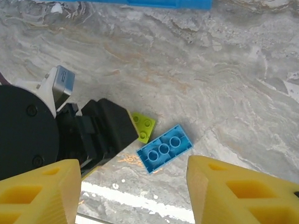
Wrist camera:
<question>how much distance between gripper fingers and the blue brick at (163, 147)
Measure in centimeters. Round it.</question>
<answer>About 21 cm</answer>
